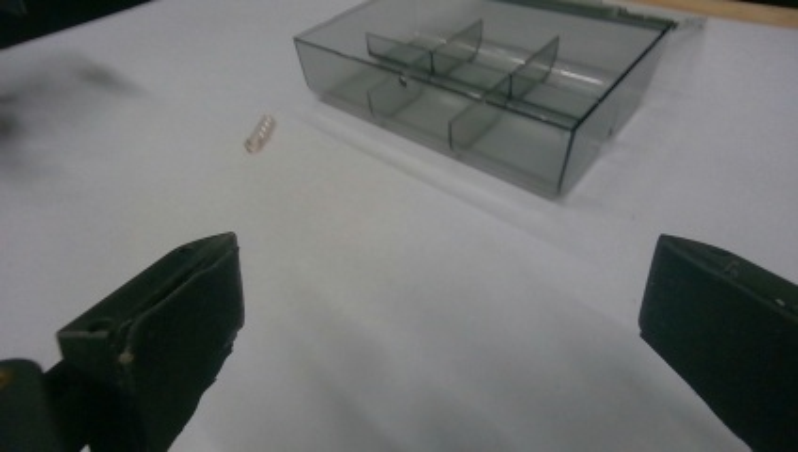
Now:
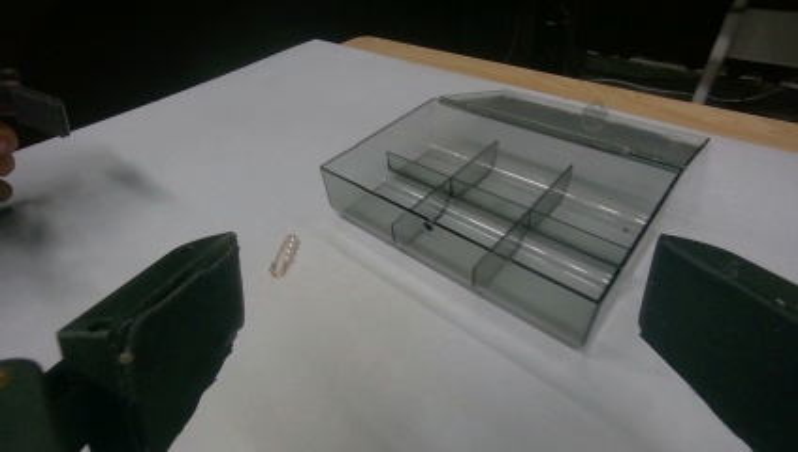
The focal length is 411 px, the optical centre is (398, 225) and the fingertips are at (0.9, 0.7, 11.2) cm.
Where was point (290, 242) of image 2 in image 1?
[266, 121]
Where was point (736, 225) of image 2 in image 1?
[727, 94]
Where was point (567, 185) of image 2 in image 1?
[554, 60]
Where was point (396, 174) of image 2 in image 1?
[377, 59]
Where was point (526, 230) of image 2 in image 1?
[509, 100]
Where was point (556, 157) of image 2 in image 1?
[541, 35]
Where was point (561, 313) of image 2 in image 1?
[540, 170]
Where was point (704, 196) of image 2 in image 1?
[697, 72]
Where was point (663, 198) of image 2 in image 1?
[644, 53]
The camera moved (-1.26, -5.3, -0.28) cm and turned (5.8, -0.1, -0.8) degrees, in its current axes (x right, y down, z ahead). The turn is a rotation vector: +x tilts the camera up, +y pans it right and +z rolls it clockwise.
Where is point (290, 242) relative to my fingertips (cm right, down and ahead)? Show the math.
Same point in image 1: (266, 121)
Lens distortion: small
Corrected for the turn = (266, 121) rotated by (-5.8, 0.1, 0.8) degrees = (271, 163)
Disparity in y = 163 - 242 = -79 px
Pixels from centre = 163 - 225 = -62 px
Depth = (focal length * move down - pixels from centre * move ahead) / disparity = (411 * (-5.3) - (-62) * (-0.28)) / (-79) = (-2178.3 - 17.36) / (-79) = -2195.66 / (-79) = 27.8 cm
Right of the camera = (x - centre x) * depth / focal length = (290 - 398) * 27.8 / 411 = -7.3 cm
Down from the camera = (y - centre y) * depth / focal length = (242 - 225) * 27.8 / 411 = 1.1 cm
From the fingertips = (right, down, depth) - fingertips = (-7.3, 1.1, 27.8) - (0.9, 0.7, 11.2) = (-8.2, 0.4, 16.6) cm
Between the fingers? no
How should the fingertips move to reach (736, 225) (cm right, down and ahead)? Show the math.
Same point in image 1: (727, 94)
Lens distortion: small
Corrected for the turn = (727, 94) rotated by (-5.8, 0.1, 0.8) degrees = (721, 143)
Disparity in y = 143 - 225 = -82 px
Pixels from centre = 143 - 225 = -82 px
Depth = (focal length * move down - pixels from centre * move ahead) / disparity = (411 * (-5.3) - (-82) * (-0.28)) / (-82) = (-2178.3 - 22.96) / (-82) = -2201.26 / (-82) = 26.8 cm
Right of the camera: about 22.4 cm
Down from the camera: about 0.0 cm
From the fingertips = (right, down, depth) - fingertips = (22.4, 0.0, 26.8) - (0.9, 0.7, 11.2) = (21.5, -0.7, 15.6) cm
Between the fingers? no
